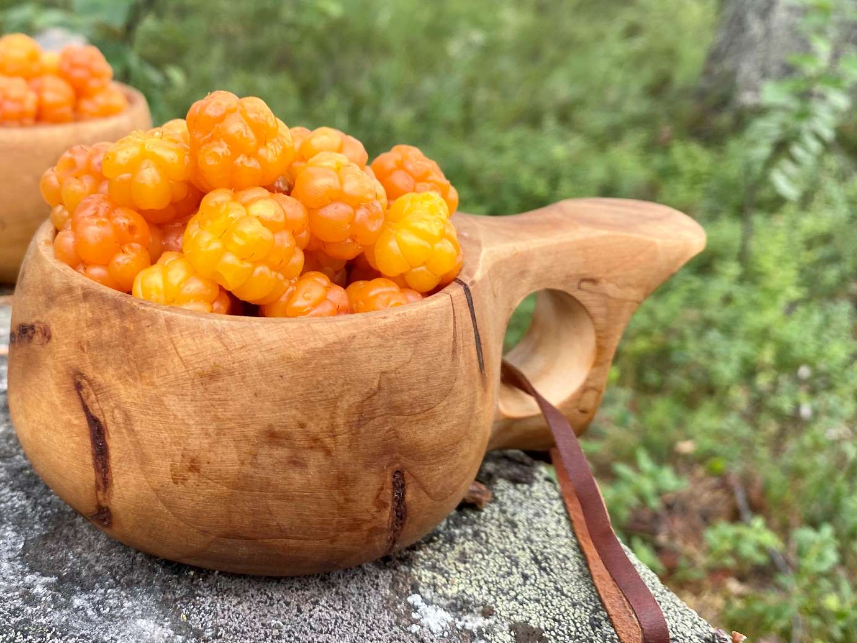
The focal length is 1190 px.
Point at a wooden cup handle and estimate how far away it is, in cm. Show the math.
Location: (570, 296)
Endpoints: (491, 446), (622, 200)
Apparent size = √((622 - 491)² + (446 - 200)²) = 279 px
Actual size ≈ 5.5 cm
Depth = focal length × actual size / apparent size = 1190 × 5.5 / 279 = 23.5 cm
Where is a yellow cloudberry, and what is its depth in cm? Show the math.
Location: (248, 241)
Endpoints: (188, 226), (302, 256)
Apparent size = √((302 - 188)² + (256 - 226)²) = 118 px
Actual size ≈ 1.8 cm
Depth = focal length × actual size / apparent size = 1190 × 1.8 / 118 = 18.2 cm
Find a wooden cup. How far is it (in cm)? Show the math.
Location: (319, 394)
Endpoints: (33, 461), (701, 246)
Apparent size = √((701 - 33)² + (461 - 246)²) = 702 px
Actual size ≈ 11.2 cm
Depth = focal length × actual size / apparent size = 1190 × 11.2 / 702 = 19.0 cm
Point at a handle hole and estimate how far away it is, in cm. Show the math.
Location: (548, 350)
Endpoints: (525, 415), (567, 294)
Apparent size = √((567 - 525)² + (415 - 294)²) = 128 px
Actual size ≈ 2.7 cm
Depth = focal length × actual size / apparent size = 1190 × 2.7 / 128 = 25.1 cm
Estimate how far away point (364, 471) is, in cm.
18.6
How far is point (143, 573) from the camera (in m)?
0.205
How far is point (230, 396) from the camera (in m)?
0.179
